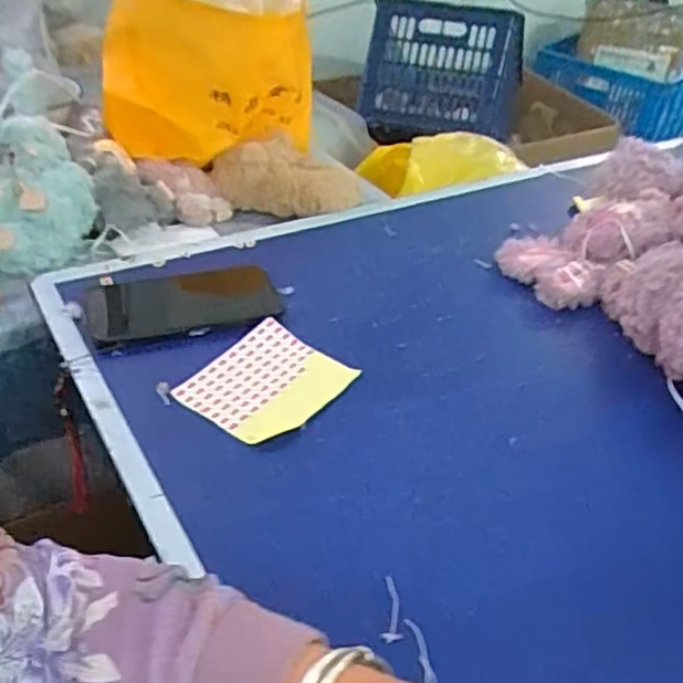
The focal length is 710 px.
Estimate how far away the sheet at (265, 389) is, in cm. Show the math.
Edges: (170, 394), (360, 372)
Real span ≈ 15.4 cm
Span in the image = √((360 − 170)² + (394 − 372)²) = 191 px
Distance = focal length × real span ÷ span in the image = 710 × 15.4 ÷ 191 = 57.2 cm
